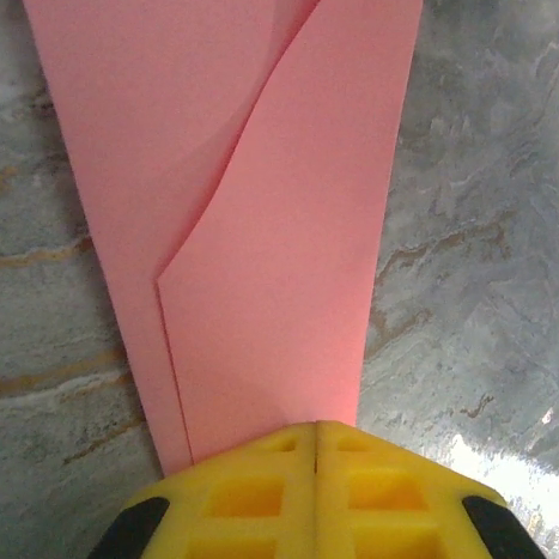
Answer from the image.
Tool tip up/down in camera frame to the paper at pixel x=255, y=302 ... up
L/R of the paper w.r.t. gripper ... left
